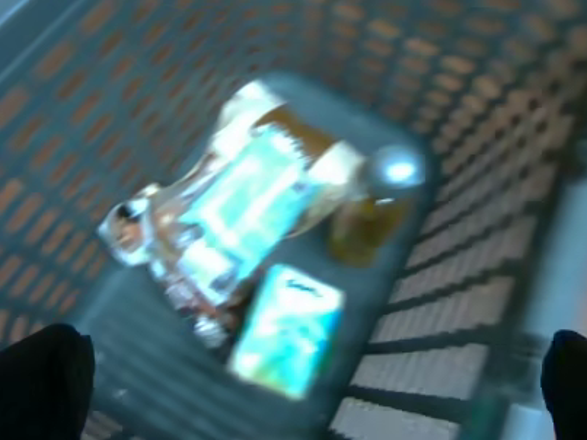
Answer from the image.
How far off is the small green-and-white pack at <287, 330> from whoever took this picture? Answer: around 30.2 centimetres
How far off is the silver lid at <385, 184> from whoever took this picture? Answer: around 29.9 centimetres
How far off is the crinkly packet at <225, 206> from whoever took this picture? Answer: around 38.6 centimetres
Would a ruler show the small green-and-white pack at <287, 330> as wider than 10 centimetres? Answer: no
The small green-and-white pack at <287, 330> from the crinkly packet at <225, 206>, distance? Answer: around 12.6 centimetres
